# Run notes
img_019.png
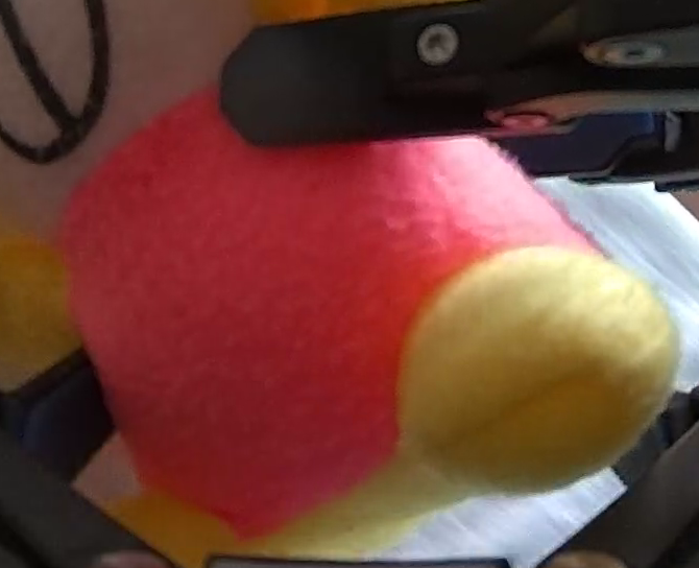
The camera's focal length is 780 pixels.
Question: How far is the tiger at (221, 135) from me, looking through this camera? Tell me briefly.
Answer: 4.3 inches.

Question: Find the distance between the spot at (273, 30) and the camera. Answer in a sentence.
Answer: I'd say 3.9 inches.

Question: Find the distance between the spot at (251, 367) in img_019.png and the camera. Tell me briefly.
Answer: Maybe 4.2 inches.

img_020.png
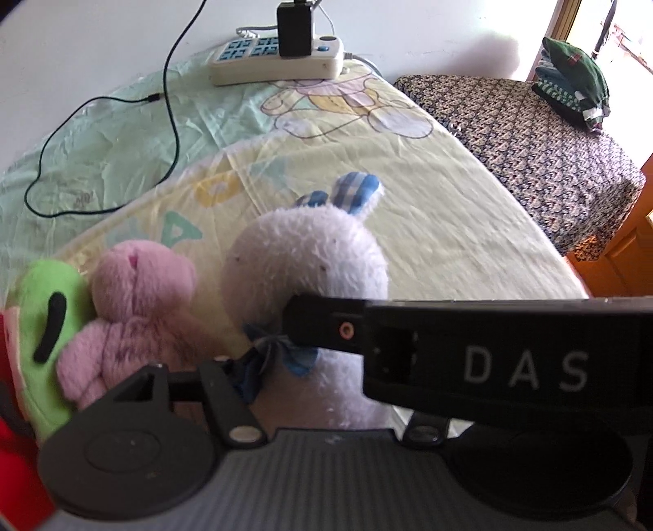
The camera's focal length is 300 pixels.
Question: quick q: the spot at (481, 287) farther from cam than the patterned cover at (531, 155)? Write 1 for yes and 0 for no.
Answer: 0

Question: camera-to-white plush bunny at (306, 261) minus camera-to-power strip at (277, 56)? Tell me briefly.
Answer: -6.7 inches.

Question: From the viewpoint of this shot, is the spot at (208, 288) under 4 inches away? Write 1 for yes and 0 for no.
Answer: 0

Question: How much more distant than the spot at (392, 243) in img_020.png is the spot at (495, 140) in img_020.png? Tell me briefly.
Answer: Something like 10.7 inches.

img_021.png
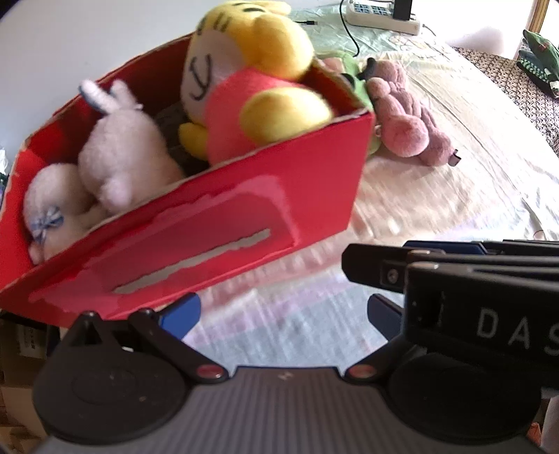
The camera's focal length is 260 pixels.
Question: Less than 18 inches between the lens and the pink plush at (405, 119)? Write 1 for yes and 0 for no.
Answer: 1

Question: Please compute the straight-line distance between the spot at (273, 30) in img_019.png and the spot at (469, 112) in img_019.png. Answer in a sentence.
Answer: My estimate is 1.2 inches.

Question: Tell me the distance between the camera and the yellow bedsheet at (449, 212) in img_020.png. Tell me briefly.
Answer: About 8.7 inches from the camera.

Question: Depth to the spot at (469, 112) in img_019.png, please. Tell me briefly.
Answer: 3.5 inches.

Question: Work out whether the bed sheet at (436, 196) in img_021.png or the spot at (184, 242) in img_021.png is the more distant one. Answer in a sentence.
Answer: The bed sheet at (436, 196) in img_021.png lies farther out.

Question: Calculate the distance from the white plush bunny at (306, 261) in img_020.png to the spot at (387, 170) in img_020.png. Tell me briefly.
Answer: 6.2 inches

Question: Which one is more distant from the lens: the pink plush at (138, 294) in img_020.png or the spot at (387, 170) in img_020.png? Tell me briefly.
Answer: Farther: the spot at (387, 170) in img_020.png

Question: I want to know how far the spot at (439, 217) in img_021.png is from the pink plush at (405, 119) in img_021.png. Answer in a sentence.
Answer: It's about 3.8 inches.

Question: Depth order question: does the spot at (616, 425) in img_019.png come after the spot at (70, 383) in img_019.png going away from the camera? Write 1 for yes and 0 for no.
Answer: 0

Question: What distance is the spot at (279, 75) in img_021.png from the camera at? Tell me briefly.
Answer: 5.2 inches or so.

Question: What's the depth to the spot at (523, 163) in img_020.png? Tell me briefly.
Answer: About 17.9 inches.

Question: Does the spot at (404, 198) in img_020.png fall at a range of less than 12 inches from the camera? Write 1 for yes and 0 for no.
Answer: 1

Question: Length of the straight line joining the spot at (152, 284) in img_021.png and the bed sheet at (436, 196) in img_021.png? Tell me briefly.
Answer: 10.3 inches or so.

